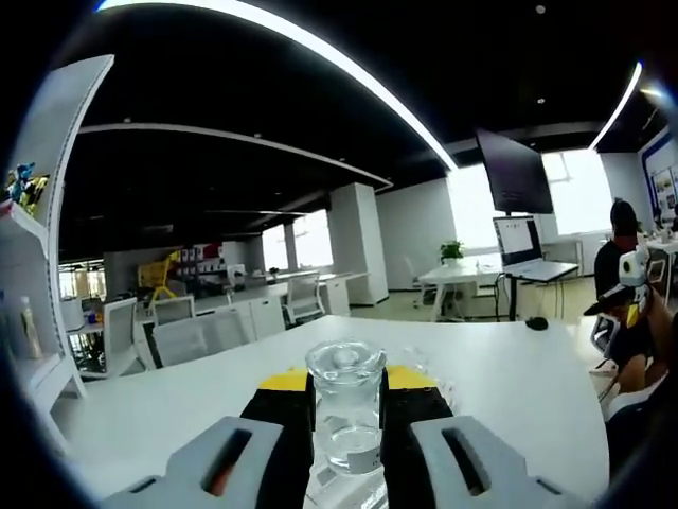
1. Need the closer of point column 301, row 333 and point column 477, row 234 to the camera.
point column 301, row 333
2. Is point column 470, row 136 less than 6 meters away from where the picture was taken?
yes
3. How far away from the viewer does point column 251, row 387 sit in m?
0.53 meters
